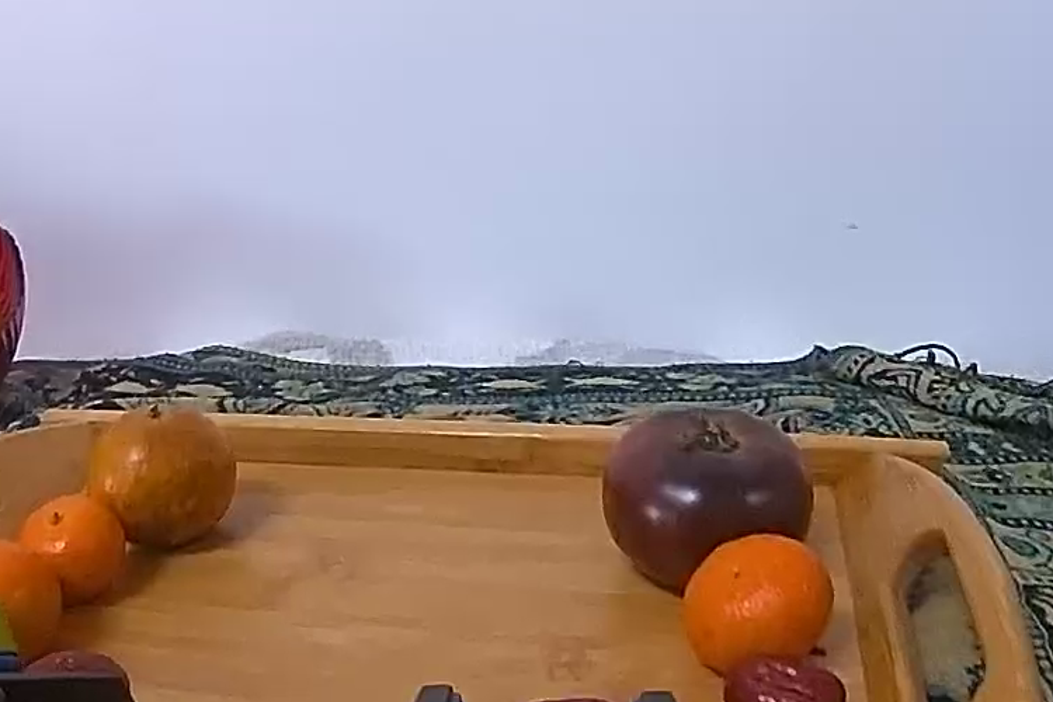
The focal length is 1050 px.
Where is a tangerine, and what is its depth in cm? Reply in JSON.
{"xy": [758, 604], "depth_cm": 26.3}
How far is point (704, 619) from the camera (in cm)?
26.9
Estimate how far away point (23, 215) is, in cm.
66.3
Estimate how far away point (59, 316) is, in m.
0.688
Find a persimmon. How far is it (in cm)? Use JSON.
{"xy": [705, 499], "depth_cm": 29.9}
